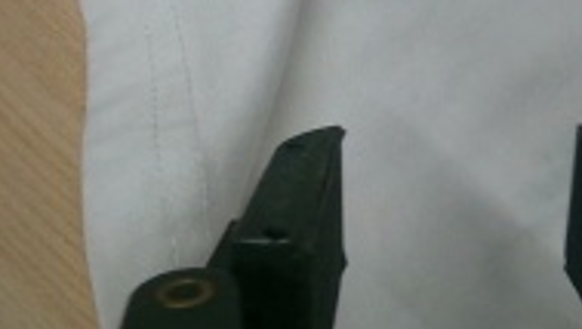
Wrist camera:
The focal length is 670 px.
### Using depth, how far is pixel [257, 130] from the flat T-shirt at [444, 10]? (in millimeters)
Roughly 49 mm.

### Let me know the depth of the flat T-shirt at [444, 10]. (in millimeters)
Close to 145 mm.

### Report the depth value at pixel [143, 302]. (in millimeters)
About 69 mm from the camera.

